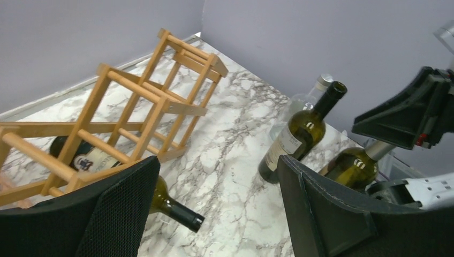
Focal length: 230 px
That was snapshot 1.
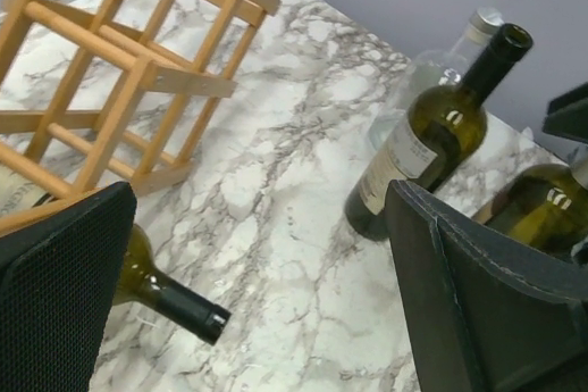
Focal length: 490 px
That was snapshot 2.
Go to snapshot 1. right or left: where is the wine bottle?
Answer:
right
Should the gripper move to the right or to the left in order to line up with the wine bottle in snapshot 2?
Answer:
right
